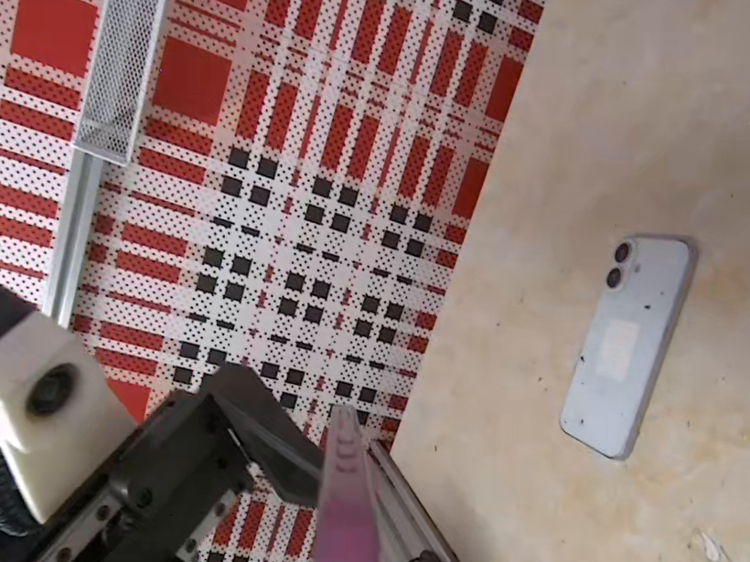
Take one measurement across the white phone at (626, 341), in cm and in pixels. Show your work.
True size ≈ 5.9 cm
Opposite edges: (589, 329), (664, 354)
Size in the image = √((664 - 589)² + (354 - 329)²) = 79 px
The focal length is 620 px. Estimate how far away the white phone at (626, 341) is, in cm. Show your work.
Distance = focal length × true size / size in the image = 620 × 5.9 / 79 = 46.3 cm
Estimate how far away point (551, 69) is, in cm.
62.4
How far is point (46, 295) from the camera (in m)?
0.665
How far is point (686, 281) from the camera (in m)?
0.405
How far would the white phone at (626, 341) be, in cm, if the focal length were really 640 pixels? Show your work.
Distance = focal length × true size / size in the image = 640 × 5.9 / 79 = 47.8 cm
